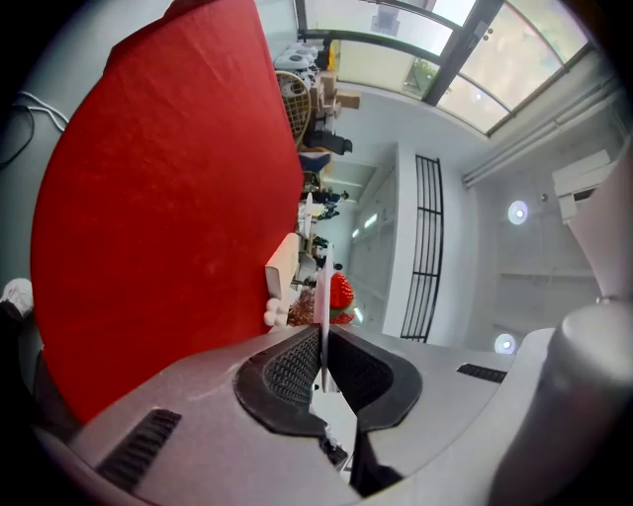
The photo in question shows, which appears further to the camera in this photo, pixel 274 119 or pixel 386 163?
pixel 386 163

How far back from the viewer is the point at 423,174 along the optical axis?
3083mm

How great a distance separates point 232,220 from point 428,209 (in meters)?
3.974

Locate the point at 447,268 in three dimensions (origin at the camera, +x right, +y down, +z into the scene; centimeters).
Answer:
(301.1, 41.7, 292.8)

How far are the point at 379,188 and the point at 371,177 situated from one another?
474mm

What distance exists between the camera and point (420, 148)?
9.558 feet

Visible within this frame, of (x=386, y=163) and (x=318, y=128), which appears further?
(x=386, y=163)

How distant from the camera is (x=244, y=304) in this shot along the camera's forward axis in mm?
319

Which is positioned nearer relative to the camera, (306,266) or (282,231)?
(282,231)

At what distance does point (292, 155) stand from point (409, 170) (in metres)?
3.646

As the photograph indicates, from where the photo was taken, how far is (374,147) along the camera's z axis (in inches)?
132.13

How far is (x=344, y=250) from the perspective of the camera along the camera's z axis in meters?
5.927

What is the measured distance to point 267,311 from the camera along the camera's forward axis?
44.3cm

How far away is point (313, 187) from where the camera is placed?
4.838 metres

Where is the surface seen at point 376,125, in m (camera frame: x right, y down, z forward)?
(1.224, -2.781, 2.613)

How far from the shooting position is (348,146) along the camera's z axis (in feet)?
7.267

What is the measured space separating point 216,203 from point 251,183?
0.354 feet

